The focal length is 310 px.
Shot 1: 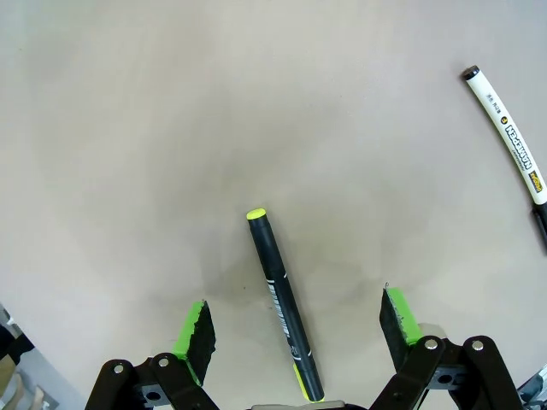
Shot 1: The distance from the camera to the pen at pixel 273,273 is 0.147 m.
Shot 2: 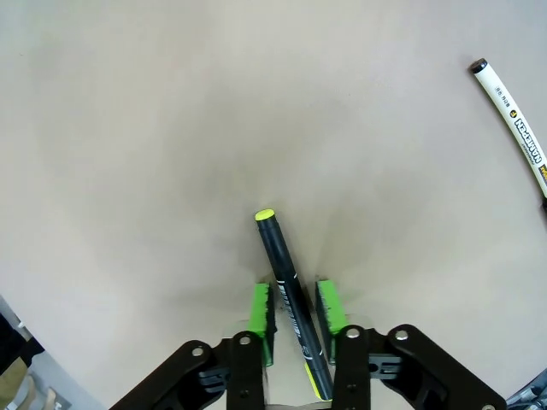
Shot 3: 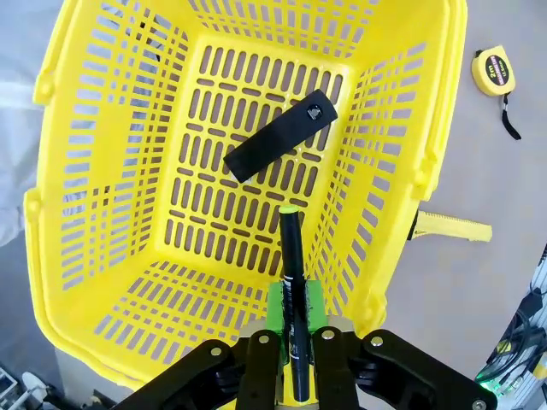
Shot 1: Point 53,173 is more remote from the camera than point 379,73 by 0.023 m.
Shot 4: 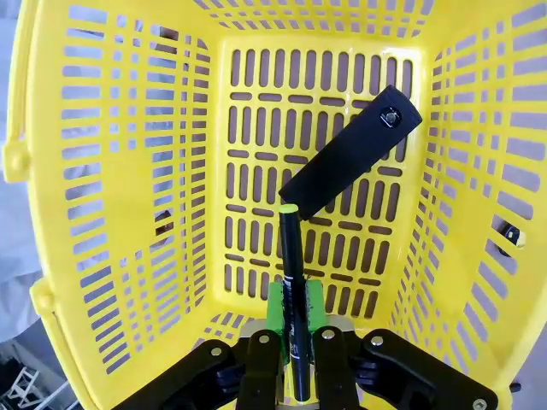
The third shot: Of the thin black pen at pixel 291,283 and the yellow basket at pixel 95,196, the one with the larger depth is the yellow basket.
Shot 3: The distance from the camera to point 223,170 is 0.351 m.
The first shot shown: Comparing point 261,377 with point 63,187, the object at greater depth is point 261,377.
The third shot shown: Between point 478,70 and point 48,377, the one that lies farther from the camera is point 48,377.
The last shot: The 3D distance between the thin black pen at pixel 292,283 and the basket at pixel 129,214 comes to 0.132 m.
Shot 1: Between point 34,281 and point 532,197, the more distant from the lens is point 34,281.
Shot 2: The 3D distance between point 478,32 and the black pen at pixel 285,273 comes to 0.158 m.
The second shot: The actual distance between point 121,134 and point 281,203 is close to 0.089 m.
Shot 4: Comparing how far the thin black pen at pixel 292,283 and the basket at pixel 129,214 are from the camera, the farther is the basket.
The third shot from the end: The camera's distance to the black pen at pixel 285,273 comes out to 0.145 m.
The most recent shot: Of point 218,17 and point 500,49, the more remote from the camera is point 218,17.
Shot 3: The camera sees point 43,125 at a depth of 0.174 m.
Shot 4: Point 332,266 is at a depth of 0.289 m.
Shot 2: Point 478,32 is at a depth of 0.112 m.
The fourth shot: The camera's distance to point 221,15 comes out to 0.209 m.
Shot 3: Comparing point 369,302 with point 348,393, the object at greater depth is point 369,302.
